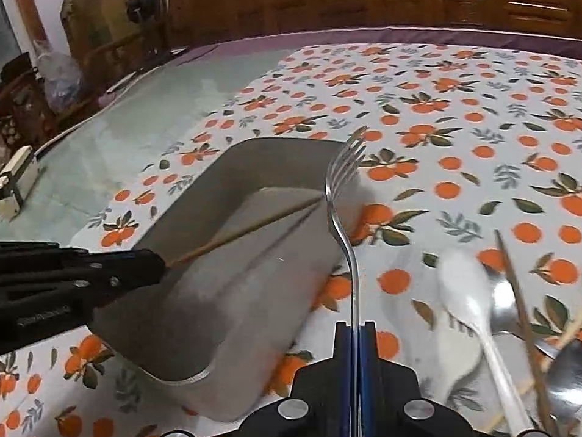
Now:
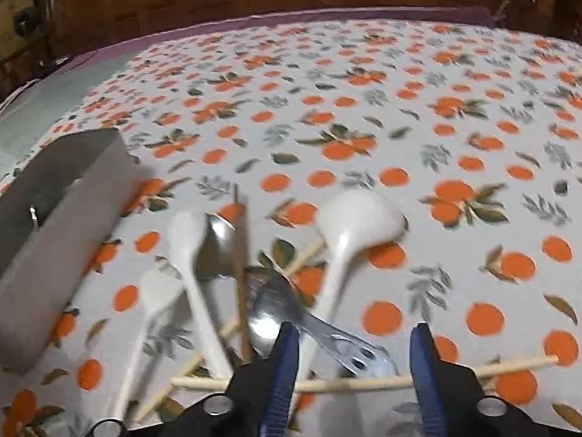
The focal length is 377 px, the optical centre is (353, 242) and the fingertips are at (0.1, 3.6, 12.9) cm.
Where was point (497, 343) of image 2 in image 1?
out of view
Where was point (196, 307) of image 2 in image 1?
[495, 367]
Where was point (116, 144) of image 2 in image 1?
[343, 162]
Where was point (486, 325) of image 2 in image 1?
out of view
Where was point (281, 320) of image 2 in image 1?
out of view
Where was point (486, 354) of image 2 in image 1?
out of view
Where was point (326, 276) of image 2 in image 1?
out of view
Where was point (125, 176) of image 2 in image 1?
[353, 199]
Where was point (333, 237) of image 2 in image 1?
out of view
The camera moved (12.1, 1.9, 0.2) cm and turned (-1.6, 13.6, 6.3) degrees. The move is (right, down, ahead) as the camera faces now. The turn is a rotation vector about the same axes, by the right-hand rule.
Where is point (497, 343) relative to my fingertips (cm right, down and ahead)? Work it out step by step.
Same point in image 1: out of view, so can't triangulate
Estimated depth: about 17.8 cm
Right of the camera: about 7.4 cm
Down from the camera: about 5.2 cm
From the fingertips = (right, down, depth) - fingertips = (7.4, 5.2, 17.8) - (0.1, 3.6, 12.9) = (7.3, 1.6, 4.9) cm
Between the fingers? no
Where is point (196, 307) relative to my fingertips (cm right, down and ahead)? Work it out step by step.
Same point in image 1: (495, 367)
Lens distortion: too large to triangulate
Estimated depth: about 18.8 cm
Right of the camera: about -8.4 cm
Down from the camera: about 3.5 cm
From the fingertips = (right, down, depth) - fingertips = (-8.4, 3.5, 18.8) - (0.1, 3.6, 12.9) = (-8.5, -0.1, 5.9) cm
Between the fingers? no
